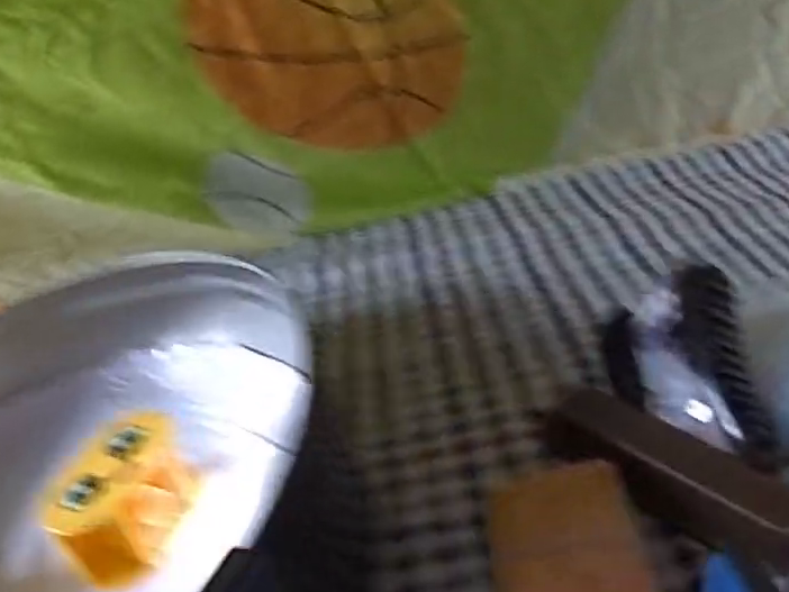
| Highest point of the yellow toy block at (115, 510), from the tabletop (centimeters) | 3.8 |
